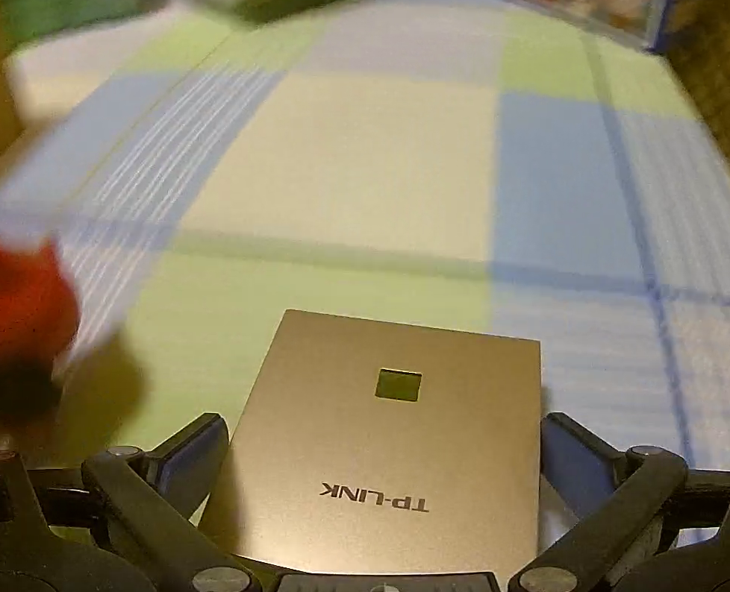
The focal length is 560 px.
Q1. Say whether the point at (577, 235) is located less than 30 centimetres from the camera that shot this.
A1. Yes.

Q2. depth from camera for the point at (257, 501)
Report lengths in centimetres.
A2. 12.7 centimetres.

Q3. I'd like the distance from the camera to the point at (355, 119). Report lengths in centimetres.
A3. 32.5 centimetres.

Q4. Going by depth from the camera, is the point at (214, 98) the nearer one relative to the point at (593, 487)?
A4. No.

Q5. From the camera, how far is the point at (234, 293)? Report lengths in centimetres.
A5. 23.3 centimetres.

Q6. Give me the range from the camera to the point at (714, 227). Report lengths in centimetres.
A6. 25.9 centimetres.

